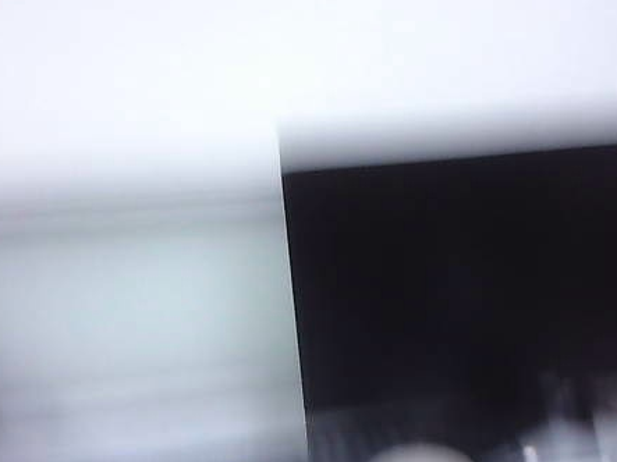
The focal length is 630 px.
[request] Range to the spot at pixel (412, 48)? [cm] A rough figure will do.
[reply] 73 centimetres.
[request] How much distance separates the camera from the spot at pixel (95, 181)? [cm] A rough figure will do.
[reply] 71 centimetres.
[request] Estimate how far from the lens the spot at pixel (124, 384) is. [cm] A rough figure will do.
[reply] 74 centimetres.
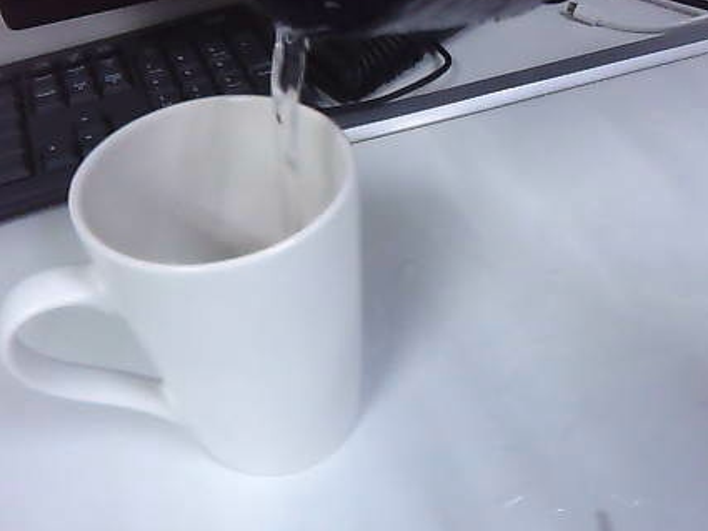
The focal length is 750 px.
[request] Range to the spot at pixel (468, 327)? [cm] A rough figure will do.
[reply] 34 centimetres.
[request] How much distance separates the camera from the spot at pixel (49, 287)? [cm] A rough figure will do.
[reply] 24 centimetres.
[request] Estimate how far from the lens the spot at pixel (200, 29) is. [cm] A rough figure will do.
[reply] 49 centimetres.
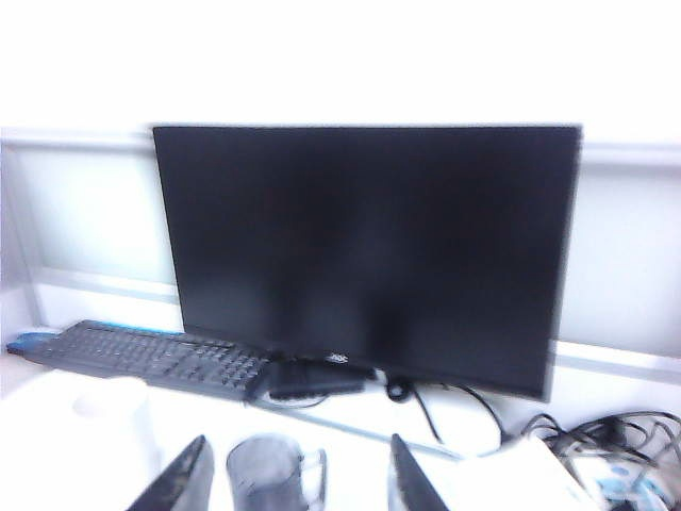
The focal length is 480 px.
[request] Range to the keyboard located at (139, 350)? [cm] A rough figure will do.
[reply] 82 centimetres.
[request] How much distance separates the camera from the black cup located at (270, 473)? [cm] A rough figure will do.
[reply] 51 centimetres.
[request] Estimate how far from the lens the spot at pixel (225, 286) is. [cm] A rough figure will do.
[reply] 69 centimetres.
